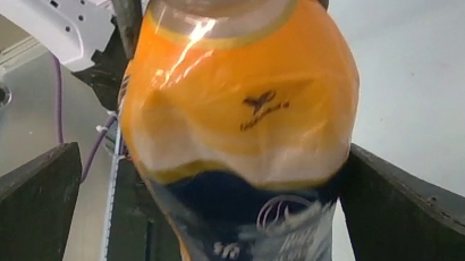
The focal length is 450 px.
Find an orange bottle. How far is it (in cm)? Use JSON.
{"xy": [234, 110], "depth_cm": 9.1}
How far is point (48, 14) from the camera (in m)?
0.414
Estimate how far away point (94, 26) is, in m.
0.445
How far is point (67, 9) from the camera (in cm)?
42.7
